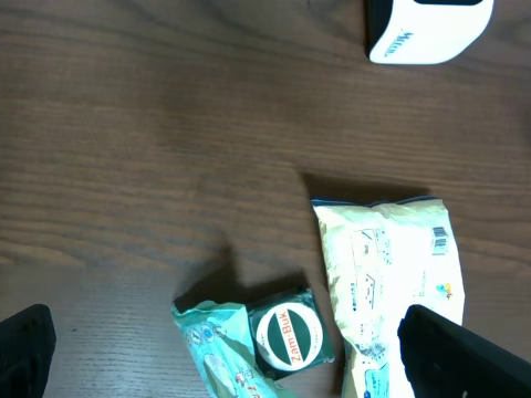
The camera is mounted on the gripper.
fingertips nearer the packet located at column 389, row 247 or the barcode: packet
